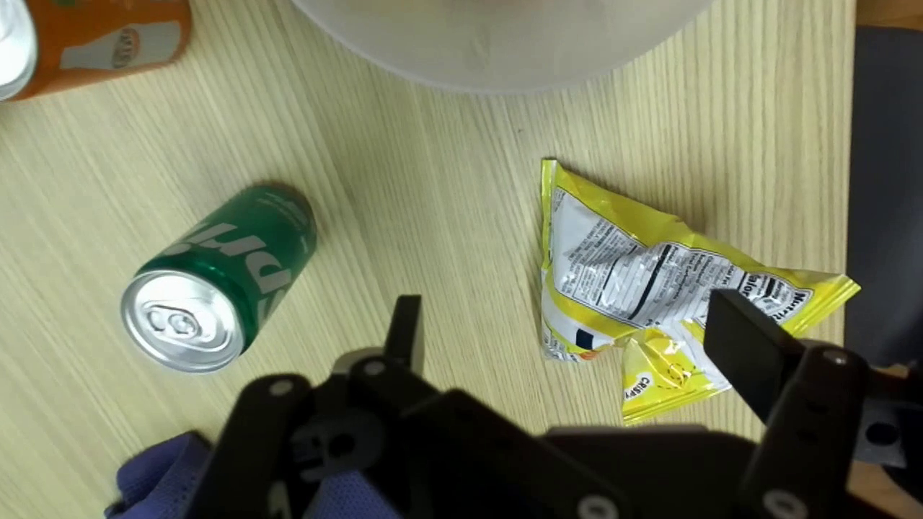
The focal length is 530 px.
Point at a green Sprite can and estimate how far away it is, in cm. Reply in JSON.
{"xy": [223, 266], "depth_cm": 22.6}
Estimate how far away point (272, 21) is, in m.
0.27
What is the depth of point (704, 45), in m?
0.26
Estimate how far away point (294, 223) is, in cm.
27.9
